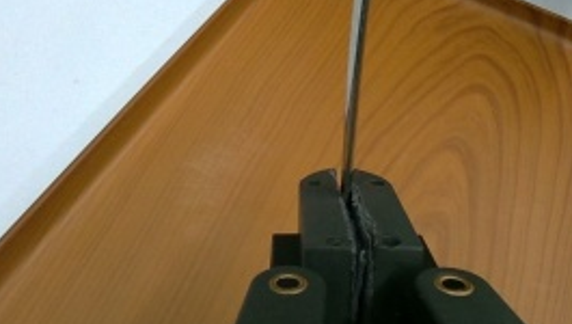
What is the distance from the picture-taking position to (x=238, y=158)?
0.708 ft

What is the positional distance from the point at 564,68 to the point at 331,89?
0.150 metres

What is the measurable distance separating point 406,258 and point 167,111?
0.171 metres

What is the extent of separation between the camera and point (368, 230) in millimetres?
87

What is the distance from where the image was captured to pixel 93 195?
197mm

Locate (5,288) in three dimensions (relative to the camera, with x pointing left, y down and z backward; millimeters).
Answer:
(103, 46, -172)

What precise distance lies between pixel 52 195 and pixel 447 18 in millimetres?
244

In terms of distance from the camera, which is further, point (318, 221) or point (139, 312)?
point (139, 312)

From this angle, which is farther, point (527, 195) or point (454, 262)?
point (527, 195)

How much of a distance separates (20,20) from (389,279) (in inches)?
10.01

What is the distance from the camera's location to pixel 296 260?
3.44 inches

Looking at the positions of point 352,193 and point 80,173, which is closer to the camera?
point 352,193

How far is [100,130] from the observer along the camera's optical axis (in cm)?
22.1

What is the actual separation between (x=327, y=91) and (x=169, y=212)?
103mm

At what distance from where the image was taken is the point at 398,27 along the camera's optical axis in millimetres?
283

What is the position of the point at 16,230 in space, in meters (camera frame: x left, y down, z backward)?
(0.100, 0.025, -0.176)

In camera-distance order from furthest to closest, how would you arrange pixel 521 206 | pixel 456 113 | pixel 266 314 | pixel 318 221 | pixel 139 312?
pixel 456 113
pixel 521 206
pixel 139 312
pixel 318 221
pixel 266 314

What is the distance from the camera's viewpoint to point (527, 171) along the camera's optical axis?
0.230 metres

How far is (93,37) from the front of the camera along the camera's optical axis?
25.3 centimetres

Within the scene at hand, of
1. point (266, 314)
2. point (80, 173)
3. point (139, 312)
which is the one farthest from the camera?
point (80, 173)

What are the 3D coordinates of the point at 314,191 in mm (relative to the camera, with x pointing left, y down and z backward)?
(-7, 7, -108)

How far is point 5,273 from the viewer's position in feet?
0.568

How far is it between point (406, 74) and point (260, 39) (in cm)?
8.4
